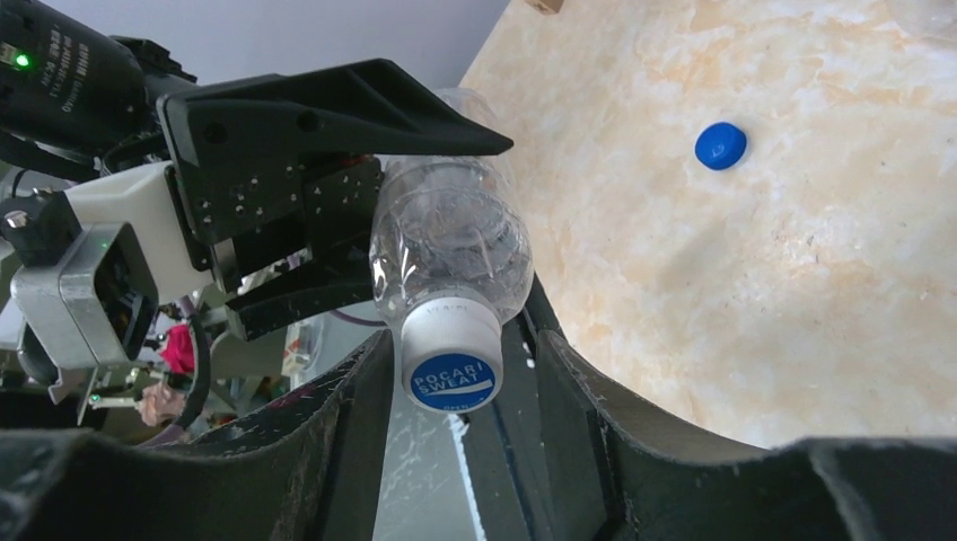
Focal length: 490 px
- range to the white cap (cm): 13
